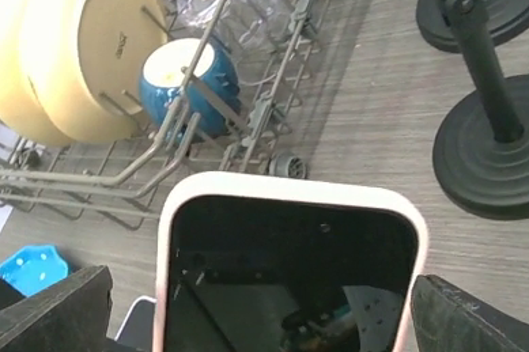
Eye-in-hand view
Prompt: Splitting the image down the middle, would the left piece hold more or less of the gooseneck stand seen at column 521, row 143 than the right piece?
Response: less

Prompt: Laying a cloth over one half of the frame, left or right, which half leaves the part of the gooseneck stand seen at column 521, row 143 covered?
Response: right

